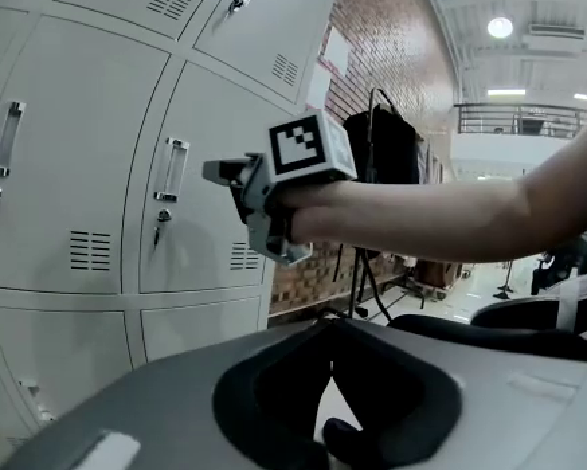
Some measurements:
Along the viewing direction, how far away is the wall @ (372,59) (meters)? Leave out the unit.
1.217

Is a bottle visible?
No

